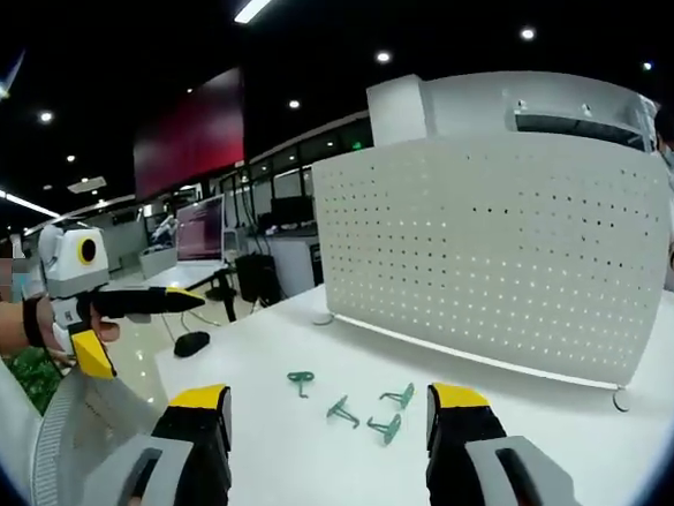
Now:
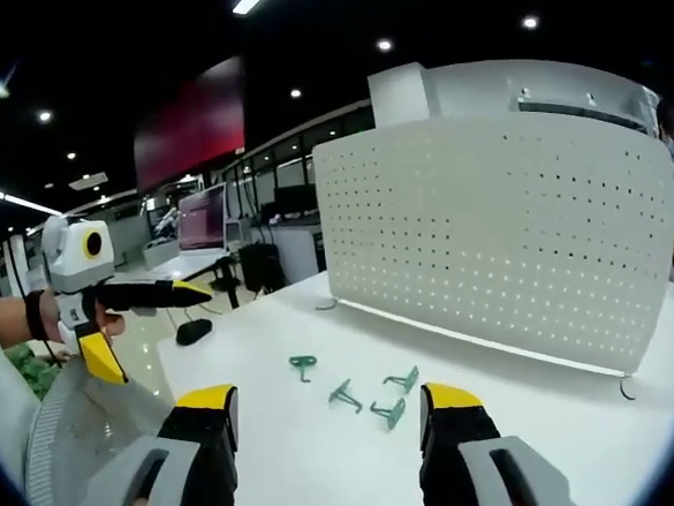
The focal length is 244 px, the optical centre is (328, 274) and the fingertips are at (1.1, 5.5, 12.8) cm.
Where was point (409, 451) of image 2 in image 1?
[404, 465]
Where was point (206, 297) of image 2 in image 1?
[199, 302]
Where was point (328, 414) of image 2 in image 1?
[326, 429]
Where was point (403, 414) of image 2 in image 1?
[399, 430]
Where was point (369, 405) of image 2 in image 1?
[366, 420]
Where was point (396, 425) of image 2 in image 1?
[393, 441]
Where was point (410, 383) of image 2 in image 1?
[406, 399]
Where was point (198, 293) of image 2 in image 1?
[191, 298]
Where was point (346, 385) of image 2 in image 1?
[343, 401]
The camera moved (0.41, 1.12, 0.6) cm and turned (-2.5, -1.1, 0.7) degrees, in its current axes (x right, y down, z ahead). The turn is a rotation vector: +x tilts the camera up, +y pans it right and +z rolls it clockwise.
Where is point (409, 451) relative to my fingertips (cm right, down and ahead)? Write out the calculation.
Same point in image 1: (404, 465)
Lens distortion: too large to triangulate
Depth by eye ≈ 20.3 cm
Right of the camera ≈ 8.8 cm
Down from the camera ≈ 19.3 cm
Offset = (right, down, depth) - fingertips = (8.8, 19.3, 20.3) - (1.1, 5.5, 12.8) = (7.7, 13.8, 7.5) cm
Would closing now pinch that exact spot? no
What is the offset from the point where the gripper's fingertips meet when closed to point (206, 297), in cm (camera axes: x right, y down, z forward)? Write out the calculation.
Same point in image 1: (199, 302)
Lens distortion: too large to triangulate
Depth by eye ≈ 24.6 cm
Right of the camera ≈ -13.5 cm
Down from the camera ≈ 2.6 cm
Offset = (right, down, depth) - fingertips = (-13.5, 2.6, 24.6) - (1.1, 5.5, 12.8) = (-14.6, -2.9, 11.8) cm
Would closing now pinch that exact spot? no
